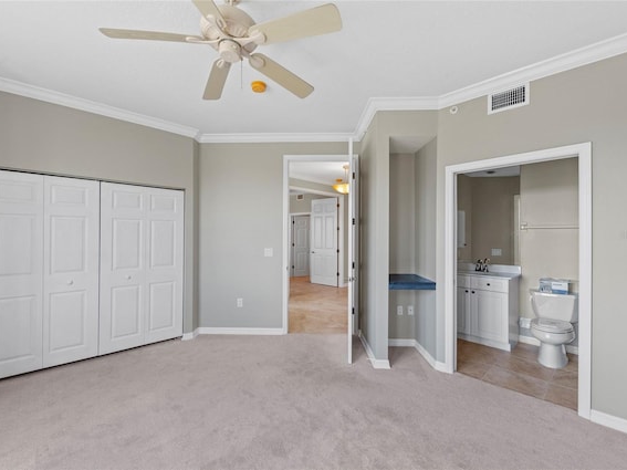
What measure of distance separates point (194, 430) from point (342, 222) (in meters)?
6.15

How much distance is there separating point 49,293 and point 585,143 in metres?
4.72

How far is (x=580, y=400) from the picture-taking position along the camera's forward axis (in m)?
2.24

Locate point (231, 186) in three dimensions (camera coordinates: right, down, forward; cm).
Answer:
(-111, -66, 398)

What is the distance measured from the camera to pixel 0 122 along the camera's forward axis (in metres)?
2.54

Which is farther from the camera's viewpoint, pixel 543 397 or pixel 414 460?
pixel 543 397

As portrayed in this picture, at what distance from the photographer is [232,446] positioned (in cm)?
184

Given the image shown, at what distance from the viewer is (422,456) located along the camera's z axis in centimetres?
179

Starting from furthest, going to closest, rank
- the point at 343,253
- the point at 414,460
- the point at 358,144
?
the point at 343,253, the point at 358,144, the point at 414,460

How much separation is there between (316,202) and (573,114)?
629 centimetres

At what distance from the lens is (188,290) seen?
3.76 metres

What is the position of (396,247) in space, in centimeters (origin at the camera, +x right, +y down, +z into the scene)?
(101, 15, 367)

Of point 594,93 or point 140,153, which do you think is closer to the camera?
point 594,93

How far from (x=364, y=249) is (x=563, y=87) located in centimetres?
230

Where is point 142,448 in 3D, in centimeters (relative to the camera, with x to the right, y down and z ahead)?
(-106, 132, 180)

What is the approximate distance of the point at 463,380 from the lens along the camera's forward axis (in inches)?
108

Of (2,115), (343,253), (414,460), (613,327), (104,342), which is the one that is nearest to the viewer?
(414,460)

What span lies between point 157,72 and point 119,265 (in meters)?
2.07

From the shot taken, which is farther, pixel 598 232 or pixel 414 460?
pixel 598 232

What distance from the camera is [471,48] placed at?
84.4 inches

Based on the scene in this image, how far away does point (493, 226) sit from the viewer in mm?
4193

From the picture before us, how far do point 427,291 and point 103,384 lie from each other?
3.24 metres

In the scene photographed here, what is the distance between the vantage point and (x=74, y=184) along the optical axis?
294 centimetres
